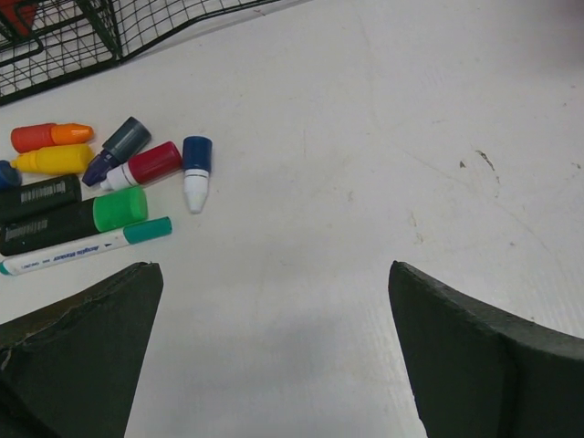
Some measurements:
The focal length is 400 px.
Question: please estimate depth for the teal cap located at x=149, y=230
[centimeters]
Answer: ~26.7 cm

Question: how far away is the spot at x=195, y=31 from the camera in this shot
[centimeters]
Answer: ~33.7 cm

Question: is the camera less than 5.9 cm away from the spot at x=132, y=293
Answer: no

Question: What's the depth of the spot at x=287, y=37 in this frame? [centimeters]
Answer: ~32.5 cm

